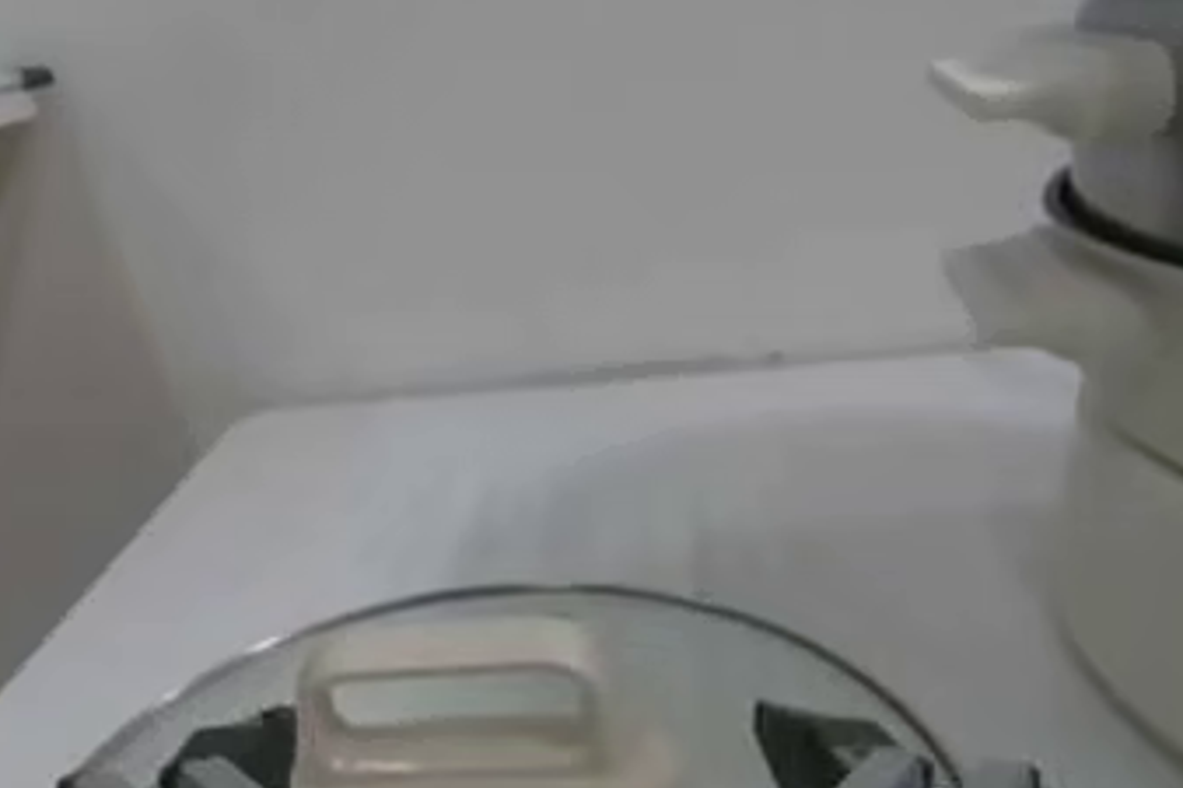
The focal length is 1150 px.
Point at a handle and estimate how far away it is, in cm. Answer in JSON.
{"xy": [1083, 85], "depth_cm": 28.1}
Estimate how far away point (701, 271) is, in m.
0.669
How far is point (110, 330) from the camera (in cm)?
72.5
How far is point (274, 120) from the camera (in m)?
0.669
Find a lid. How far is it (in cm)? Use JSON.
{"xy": [477, 712], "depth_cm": 31.3}
